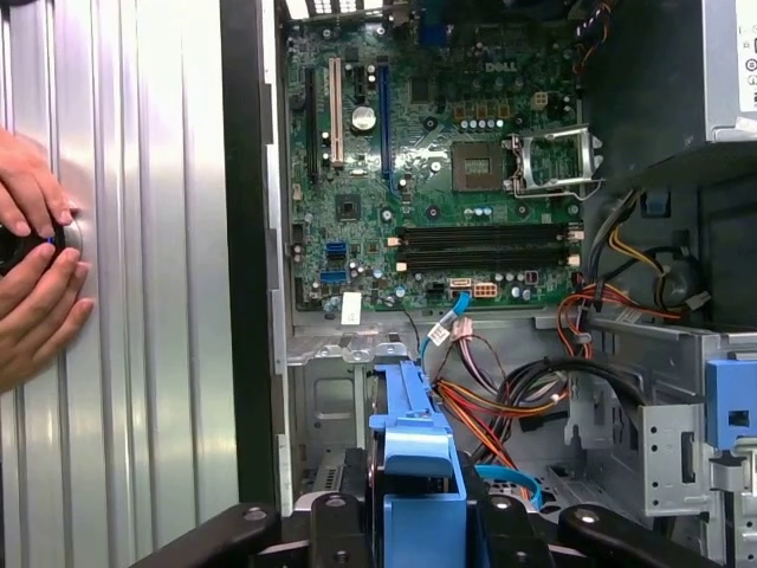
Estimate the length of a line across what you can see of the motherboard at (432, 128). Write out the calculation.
Physical size ≈ 22.6 cm
Opposite edges: (431, 33), (436, 306)
Size in the image = √((436 − 431)² + (306 − 33)²) = 273 px
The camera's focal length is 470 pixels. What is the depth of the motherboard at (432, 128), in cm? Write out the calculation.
Distance = focal length × physical size ÷ size in the image = 470 × 22.6 ÷ 273 = 38.9 cm
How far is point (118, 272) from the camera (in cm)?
41.1
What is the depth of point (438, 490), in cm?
12.0
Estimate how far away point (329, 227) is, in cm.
39.1
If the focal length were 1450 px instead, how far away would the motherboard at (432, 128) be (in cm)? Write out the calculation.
Distance = focal length × physical size ÷ size in the image = 1450 × 22.6 ÷ 273 = 120.0 cm
